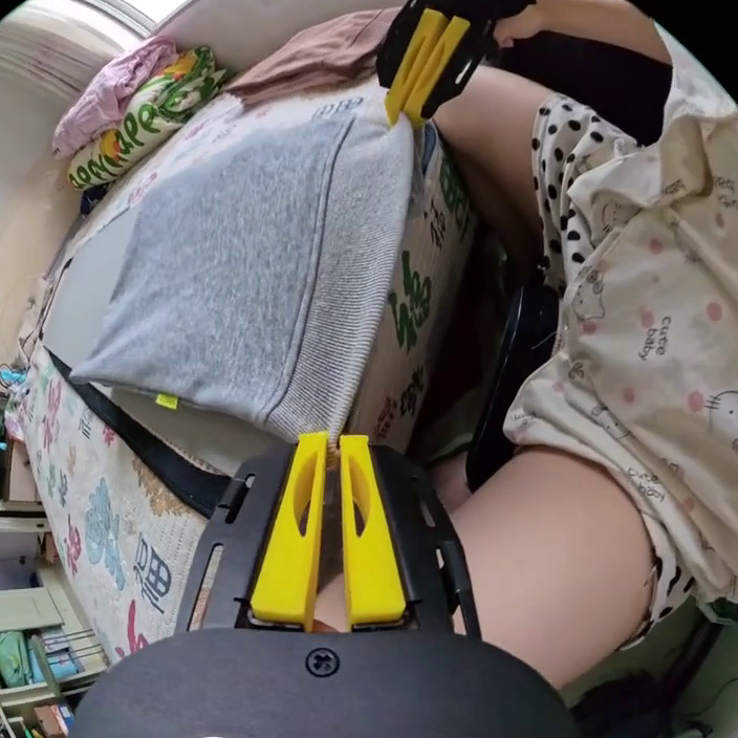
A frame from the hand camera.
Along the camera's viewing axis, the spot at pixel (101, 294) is 435 mm out.
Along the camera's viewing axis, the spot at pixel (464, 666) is 35 mm out.
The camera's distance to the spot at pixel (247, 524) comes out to 70 mm.
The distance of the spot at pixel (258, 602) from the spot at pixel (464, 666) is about 48 mm.
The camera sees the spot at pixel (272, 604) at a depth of 50 mm.
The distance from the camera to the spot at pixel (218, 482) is 204 mm.
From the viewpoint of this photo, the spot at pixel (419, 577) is 61 mm away.
